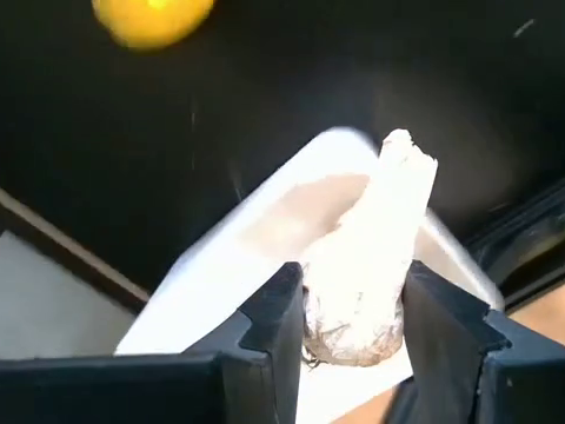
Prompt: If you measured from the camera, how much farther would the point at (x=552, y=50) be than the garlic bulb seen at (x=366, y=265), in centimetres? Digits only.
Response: 11.4

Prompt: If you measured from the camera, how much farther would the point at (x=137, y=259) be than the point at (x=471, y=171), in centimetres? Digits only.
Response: 5.5

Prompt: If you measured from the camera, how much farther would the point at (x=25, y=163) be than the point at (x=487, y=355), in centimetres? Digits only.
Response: 21.2

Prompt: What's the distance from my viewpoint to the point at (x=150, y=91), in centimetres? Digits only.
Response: 23.9

